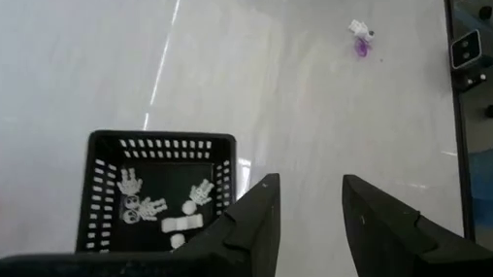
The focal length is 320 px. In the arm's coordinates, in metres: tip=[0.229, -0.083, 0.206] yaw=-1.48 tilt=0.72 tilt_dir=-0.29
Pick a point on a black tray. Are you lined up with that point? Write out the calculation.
Black tray: at (160, 189)
Spot straight below the gripper: (227, 217)
Error right in the image ≈ -0.063 m
Error up in the image ≈ 0.024 m
Image right, in the arm's axes = (cos(yaw), sin(yaw)) = (cos(-1.48), sin(-1.48)) = (0.091, -0.996)
Image up, in the arm's axes = (-sin(yaw), cos(yaw)) = (0.996, 0.091)
Move = error right × image right + error up × image up = -0.063 × (0.091, -0.996) + 0.024 × (0.996, 0.091) = (0.018, 0.065) m
Target = tip + move = (0.229, -0.083) + (0.018, 0.065) = (0.247, -0.018) m
Length of the move = √(0.018² + 0.065²) = 0.067 m
Lined up (within 0.02 m)? 0.067 ≥ 0.02, so no
